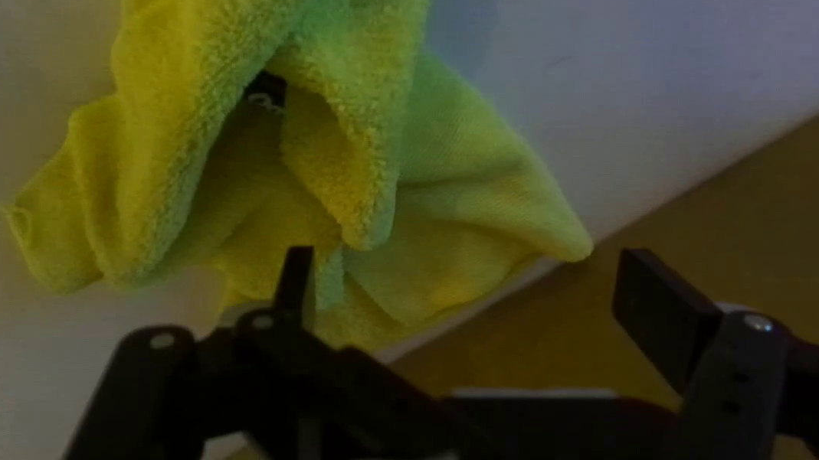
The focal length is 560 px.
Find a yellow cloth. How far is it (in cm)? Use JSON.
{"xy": [343, 62], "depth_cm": 18.2}
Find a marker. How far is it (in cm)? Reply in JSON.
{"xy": [266, 91], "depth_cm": 21.5}
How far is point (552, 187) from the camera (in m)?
0.254
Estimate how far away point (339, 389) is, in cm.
8.8
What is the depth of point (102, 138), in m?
0.232
